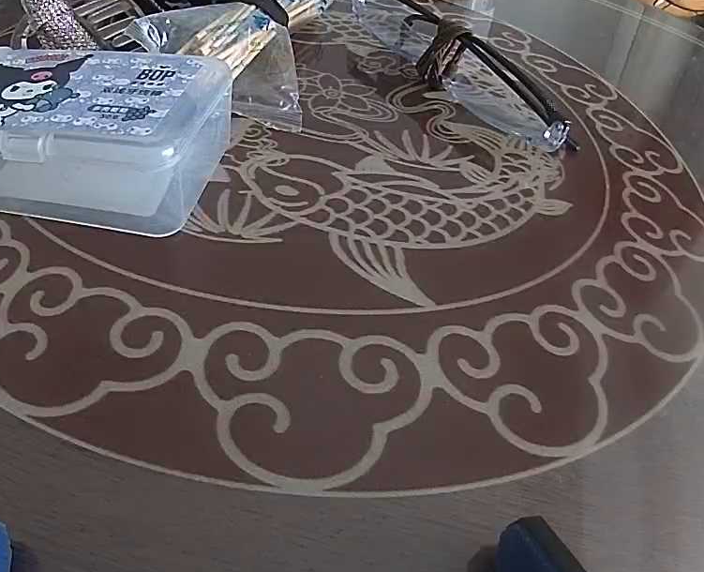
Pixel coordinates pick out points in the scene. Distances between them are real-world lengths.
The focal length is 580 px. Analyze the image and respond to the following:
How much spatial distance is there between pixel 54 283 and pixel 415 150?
0.440 ft

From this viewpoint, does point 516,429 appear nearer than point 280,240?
Yes

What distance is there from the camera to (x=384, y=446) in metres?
0.129

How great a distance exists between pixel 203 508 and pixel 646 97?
1.048 ft

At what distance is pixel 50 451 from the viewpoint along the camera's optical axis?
11.5cm

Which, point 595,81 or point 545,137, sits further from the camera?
point 595,81

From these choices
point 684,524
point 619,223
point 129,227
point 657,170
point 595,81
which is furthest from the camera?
point 595,81

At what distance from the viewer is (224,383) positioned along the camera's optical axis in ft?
0.440

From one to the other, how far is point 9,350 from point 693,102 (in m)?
0.387

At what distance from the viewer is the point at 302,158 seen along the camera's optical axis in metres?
0.199

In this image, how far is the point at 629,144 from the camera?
0.250 m

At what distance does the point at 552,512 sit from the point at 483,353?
0.046 meters

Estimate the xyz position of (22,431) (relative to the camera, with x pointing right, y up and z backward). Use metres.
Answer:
(-0.077, -0.033, -0.116)

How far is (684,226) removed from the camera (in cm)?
21.3

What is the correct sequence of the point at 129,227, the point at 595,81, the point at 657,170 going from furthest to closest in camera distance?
the point at 595,81
the point at 657,170
the point at 129,227

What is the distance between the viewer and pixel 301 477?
121mm

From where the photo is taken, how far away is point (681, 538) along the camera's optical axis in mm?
122

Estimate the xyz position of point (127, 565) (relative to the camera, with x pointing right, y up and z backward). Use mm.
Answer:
(-44, -57, -101)

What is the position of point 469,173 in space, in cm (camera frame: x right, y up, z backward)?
(4.3, 4.1, -20.7)

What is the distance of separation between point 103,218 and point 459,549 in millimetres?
134

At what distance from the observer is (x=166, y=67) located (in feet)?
0.553

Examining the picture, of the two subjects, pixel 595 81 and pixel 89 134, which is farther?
pixel 595 81
